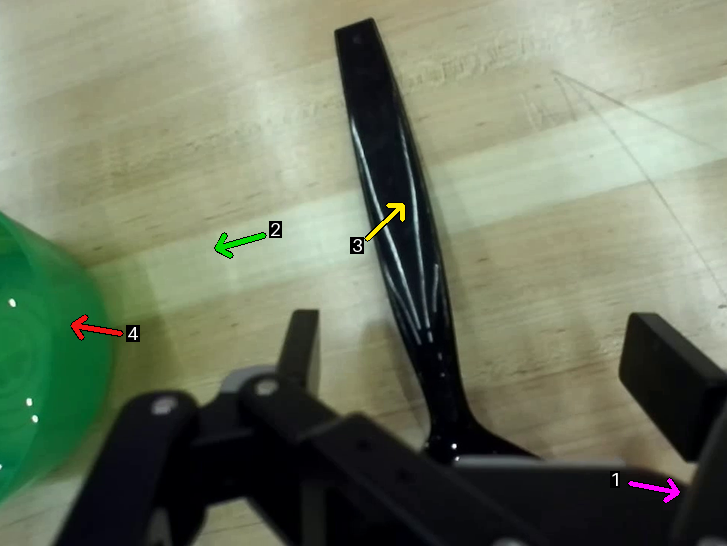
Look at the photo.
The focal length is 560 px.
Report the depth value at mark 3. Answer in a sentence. The photo places mark 3 at a depth of 18.4 centimeters.
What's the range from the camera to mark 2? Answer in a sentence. The distance from the camera to mark 2 is 21.7 centimeters.
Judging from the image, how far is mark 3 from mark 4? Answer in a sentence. distance from mark 3 to mark 4 is roughly 11.7 centimeters
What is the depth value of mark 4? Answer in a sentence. The distance between the camera and mark 4 comes out to 18.7 centimeters.
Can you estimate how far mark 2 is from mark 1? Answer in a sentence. Mark 1 and mark 2 are 17.4 centimeters apart.
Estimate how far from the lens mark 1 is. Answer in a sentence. In this image, the depth of mark 1 is roughly 8.6 centimeters.
